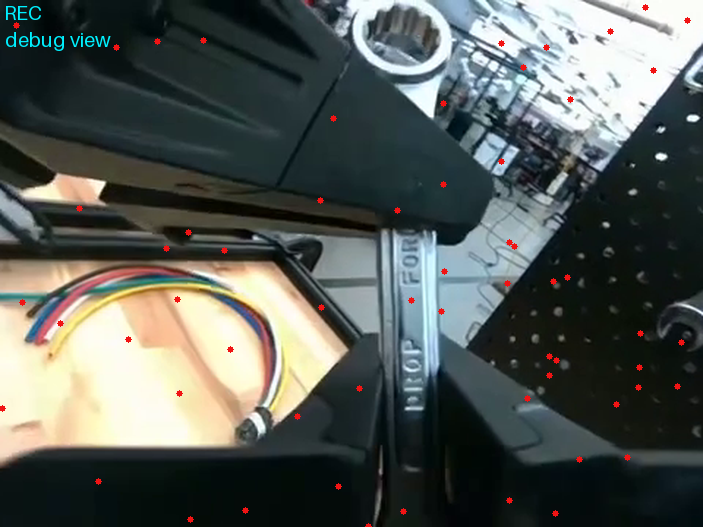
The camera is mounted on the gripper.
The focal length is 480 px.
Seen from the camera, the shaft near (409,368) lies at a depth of 8.4 centimetres.
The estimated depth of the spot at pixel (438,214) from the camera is 8.6 centimetres.
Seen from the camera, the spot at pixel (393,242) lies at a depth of 8.8 centimetres.
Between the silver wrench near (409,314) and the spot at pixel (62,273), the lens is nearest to the silver wrench near (409,314).
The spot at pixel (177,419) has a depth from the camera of 36.2 centimetres.
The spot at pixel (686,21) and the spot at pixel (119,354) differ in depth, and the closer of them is the spot at pixel (119,354).
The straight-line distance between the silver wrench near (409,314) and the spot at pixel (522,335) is 28.1 centimetres.
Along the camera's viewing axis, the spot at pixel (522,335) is 33.9 centimetres out.
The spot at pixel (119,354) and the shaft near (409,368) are 36.4 centimetres apart.
